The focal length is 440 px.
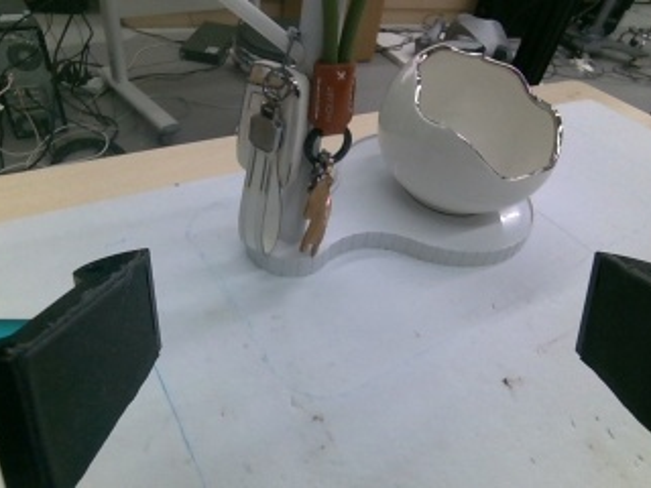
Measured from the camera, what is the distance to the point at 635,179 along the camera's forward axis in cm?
46.7

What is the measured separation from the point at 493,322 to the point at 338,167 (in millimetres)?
172

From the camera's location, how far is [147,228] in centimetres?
30.1

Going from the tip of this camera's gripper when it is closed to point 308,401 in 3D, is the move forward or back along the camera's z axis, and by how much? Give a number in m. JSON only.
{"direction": "forward", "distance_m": 0.115}

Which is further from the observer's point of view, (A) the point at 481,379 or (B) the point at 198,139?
(B) the point at 198,139

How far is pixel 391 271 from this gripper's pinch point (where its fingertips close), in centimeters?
19.9

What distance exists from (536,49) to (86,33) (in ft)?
6.286

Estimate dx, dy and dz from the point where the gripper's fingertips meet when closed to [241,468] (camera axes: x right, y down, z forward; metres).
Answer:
(-0.047, 0.095, 0.086)

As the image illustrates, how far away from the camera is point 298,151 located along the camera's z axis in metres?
0.234

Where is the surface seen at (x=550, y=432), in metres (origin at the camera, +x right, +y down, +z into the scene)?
(0.121, 0.101, 0.237)

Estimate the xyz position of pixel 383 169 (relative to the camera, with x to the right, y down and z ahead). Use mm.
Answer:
(49, -63, 376)

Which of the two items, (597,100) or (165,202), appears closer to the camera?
(165,202)

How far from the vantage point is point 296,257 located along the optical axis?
0.285 metres

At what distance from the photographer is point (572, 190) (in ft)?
1.415

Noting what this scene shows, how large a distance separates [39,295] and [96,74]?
176.8 cm

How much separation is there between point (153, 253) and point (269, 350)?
0.344ft

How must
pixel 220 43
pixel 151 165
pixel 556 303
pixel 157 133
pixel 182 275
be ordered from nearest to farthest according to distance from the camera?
pixel 182 275
pixel 556 303
pixel 151 165
pixel 157 133
pixel 220 43

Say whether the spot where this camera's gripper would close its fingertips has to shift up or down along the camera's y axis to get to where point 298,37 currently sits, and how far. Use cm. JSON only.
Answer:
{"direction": "up", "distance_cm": 10.4}

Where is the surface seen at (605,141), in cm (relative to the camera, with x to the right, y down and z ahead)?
(33.5, -12.3, 52.7)

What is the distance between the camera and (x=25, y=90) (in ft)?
4.303

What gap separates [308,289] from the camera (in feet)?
0.933

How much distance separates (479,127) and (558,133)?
0.209ft

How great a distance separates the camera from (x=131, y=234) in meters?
0.295

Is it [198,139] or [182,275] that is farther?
[198,139]

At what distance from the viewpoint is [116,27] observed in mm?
1556

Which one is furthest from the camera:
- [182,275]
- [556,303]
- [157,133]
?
[157,133]

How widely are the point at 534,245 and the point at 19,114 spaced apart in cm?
152.9
